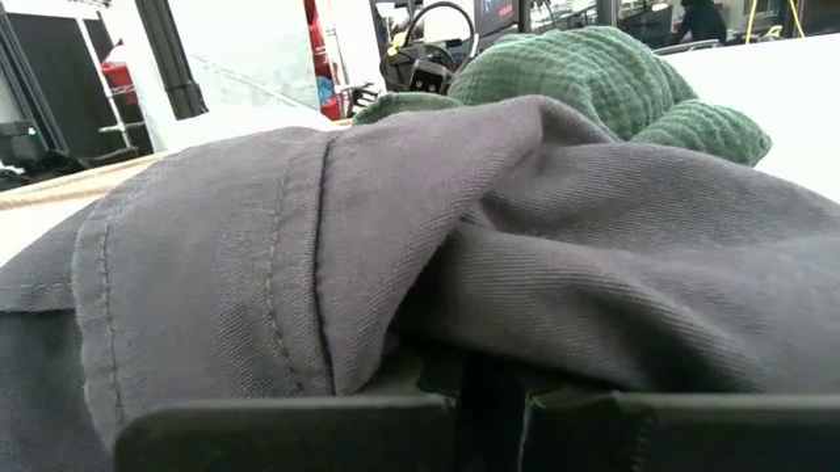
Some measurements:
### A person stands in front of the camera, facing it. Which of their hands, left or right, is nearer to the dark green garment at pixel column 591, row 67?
Left.

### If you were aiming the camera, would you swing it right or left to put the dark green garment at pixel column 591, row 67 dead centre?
Right.

